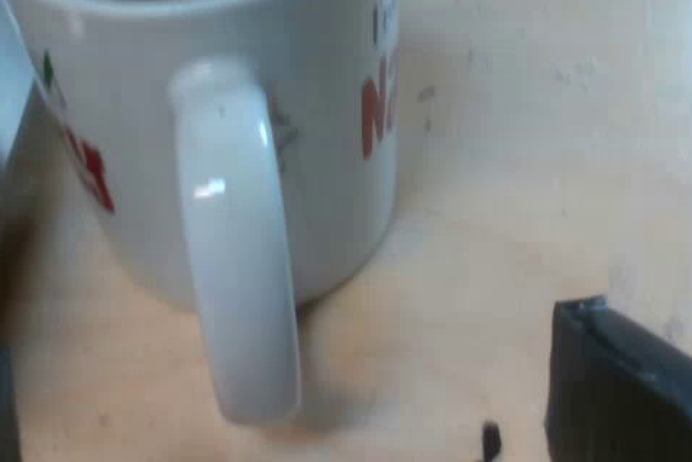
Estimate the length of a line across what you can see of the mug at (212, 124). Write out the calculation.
Real size ≈ 7.5 cm
Opposite edges: (58, 124), (395, 124)
Apparent size = 395 − 58 = 337 px
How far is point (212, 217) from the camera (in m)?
0.142
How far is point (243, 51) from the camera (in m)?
0.157
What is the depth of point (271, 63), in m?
0.160
